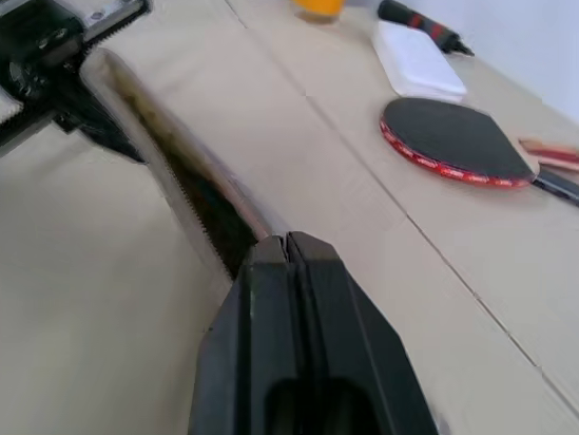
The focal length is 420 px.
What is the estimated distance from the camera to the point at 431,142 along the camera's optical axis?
410mm

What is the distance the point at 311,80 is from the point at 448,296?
0.298 meters

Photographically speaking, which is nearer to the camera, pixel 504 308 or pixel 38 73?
pixel 38 73

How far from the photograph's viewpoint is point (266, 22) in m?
0.584

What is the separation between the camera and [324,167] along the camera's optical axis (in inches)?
13.95

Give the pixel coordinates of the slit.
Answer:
[197,208]

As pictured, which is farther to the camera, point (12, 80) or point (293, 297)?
point (12, 80)

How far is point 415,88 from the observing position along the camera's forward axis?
500mm

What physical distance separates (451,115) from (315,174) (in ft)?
0.707

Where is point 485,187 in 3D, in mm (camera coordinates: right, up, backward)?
(183, 28, -395)

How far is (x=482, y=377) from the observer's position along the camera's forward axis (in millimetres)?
238

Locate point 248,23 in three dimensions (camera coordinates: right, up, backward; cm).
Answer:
(-5.7, 26.7, -56.4)

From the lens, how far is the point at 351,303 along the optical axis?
6.8 cm

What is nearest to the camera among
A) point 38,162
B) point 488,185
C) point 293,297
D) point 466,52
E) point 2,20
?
point 293,297

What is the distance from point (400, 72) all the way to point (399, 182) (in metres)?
0.205

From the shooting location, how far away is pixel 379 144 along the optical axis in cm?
40.5

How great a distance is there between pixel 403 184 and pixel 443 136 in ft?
0.313

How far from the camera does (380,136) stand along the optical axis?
416 millimetres
